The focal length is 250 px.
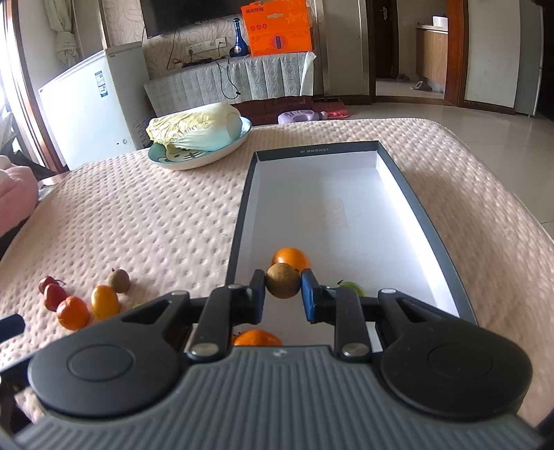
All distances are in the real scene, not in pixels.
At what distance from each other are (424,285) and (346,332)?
176mm

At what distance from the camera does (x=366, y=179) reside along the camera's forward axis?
32.6 centimetres

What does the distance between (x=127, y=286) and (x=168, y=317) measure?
21.4cm

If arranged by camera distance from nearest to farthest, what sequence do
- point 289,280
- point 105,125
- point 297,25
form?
point 289,280 < point 297,25 < point 105,125

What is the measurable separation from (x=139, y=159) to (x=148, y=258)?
319 millimetres

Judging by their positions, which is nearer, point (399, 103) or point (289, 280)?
point (289, 280)

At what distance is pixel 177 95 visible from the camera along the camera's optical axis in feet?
5.311

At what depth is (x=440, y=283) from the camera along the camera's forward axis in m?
0.178

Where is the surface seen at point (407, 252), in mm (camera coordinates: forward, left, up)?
(229, -124, -39)

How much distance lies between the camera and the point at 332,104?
187.9cm

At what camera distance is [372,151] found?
1.091ft

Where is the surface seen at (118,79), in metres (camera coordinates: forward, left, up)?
(1.346, 1.140, 0.932)

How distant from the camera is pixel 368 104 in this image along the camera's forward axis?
2.003m

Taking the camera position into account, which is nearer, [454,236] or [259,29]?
[454,236]

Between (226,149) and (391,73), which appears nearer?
(226,149)

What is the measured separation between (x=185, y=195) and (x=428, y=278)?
329 millimetres

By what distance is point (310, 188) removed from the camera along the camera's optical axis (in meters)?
0.322

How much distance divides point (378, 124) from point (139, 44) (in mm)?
2114

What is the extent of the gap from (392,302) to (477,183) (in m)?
0.334

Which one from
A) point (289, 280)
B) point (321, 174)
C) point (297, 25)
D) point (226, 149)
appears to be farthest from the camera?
point (297, 25)

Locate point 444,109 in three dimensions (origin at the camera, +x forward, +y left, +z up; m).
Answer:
(1.951, -1.563, 0.989)

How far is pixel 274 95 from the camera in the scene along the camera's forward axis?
5.363 ft

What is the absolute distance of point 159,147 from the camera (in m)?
0.459
